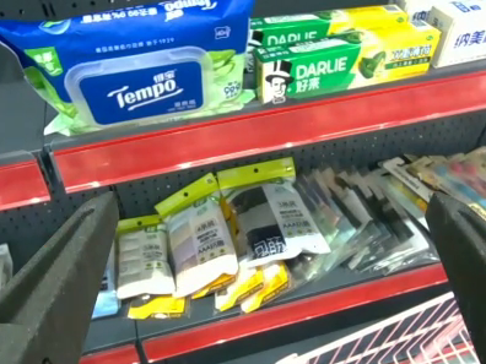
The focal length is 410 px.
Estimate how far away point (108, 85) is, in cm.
29.7
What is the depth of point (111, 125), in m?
0.333
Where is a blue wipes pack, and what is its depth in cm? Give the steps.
Position in the image: (138, 65)
Edges: (26, 77), (243, 53)
Size in pixels = √((243 - 26)² + (77 - 53)²) = 218 px
True size ≈ 16.2 cm
Distance = focal length × true size / size in pixels = 410 × 16.2 / 218 = 30.5 cm
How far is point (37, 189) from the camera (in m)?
0.354
